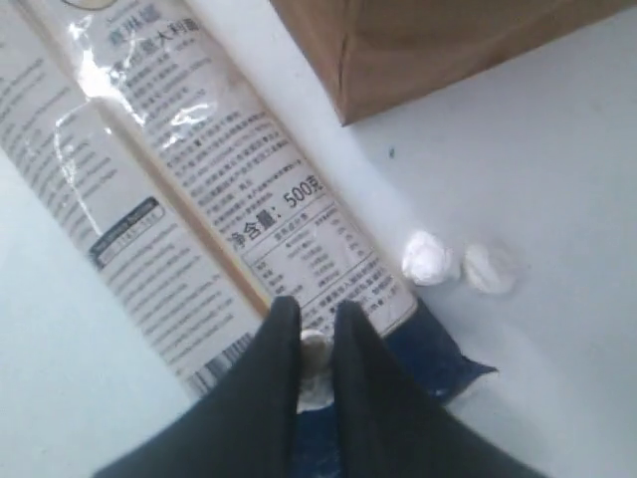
For this image, is the packet at (199, 179) less than 25 centimetres away from the camera? Reply YES or NO.
Answer:
YES.
Range to pixel (506, 413)?
Answer:
About 18.1 centimetres.
is pixel (615, 163) further away than 28 centimetres from cam
Reply YES or NO.
Answer:
NO.
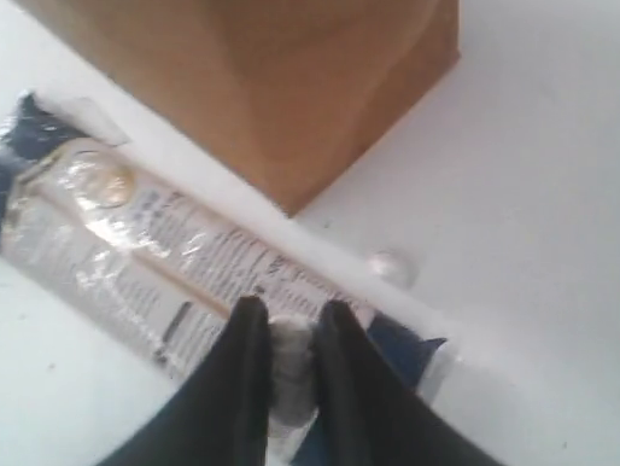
For this image, is the small whitish wad at (291, 357) less than 5 centimetres away from the camera? Reply YES or NO.
Answer:
NO.
Range to the brown paper bag at (300, 44)?
Answer:
About 19.6 centimetres.
is pixel (560, 392) further away than 52 centimetres from cam
Reply YES or NO.
Answer:
NO.
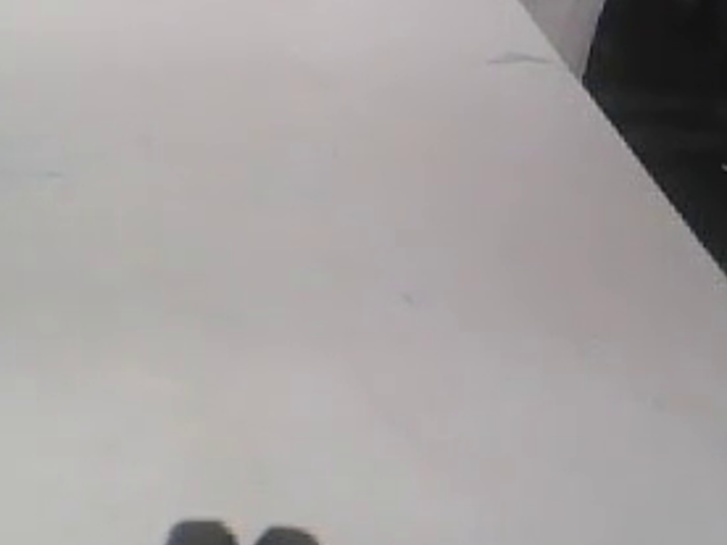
For this image, is the bare table at (67, 227) less than 60 centimetres away from the camera? Reply YES or NO.
Answer:
YES.
Range to pixel (599, 372)?
Answer:
About 42.1 centimetres.
is pixel (591, 409) further away than 20 centimetres from cam
Reply YES or NO.
Answer:
YES.
